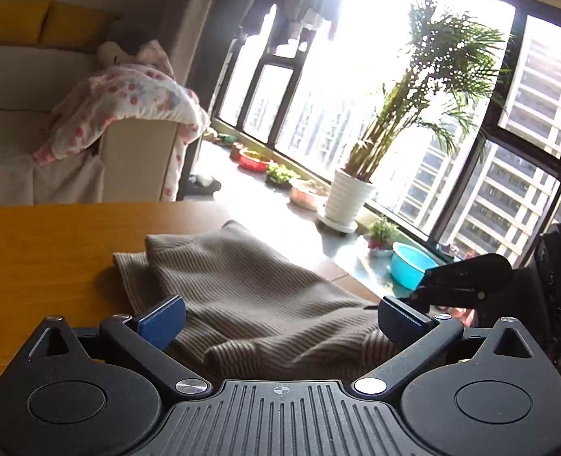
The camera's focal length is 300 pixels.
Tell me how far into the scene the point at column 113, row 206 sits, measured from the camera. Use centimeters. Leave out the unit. 41.7
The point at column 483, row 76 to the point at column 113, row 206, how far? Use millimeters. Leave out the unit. 2162
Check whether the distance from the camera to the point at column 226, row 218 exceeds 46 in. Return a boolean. false
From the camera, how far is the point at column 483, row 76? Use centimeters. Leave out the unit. 149.9
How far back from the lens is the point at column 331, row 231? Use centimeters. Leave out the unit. 218.9
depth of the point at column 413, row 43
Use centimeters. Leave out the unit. 173.9
